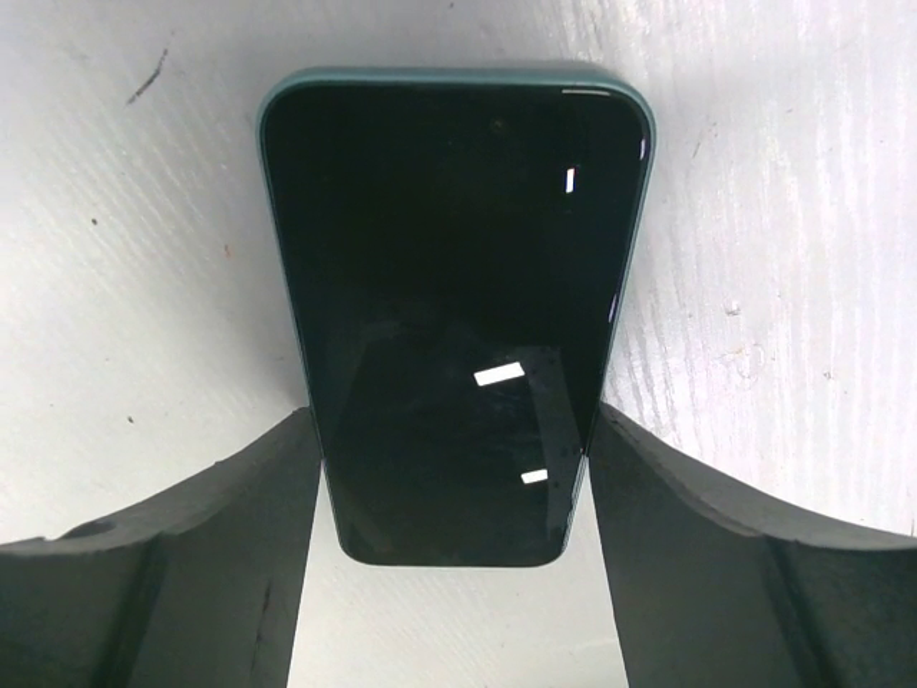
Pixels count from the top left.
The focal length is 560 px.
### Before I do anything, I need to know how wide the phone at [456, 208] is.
6.9cm

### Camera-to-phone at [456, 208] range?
10.6cm

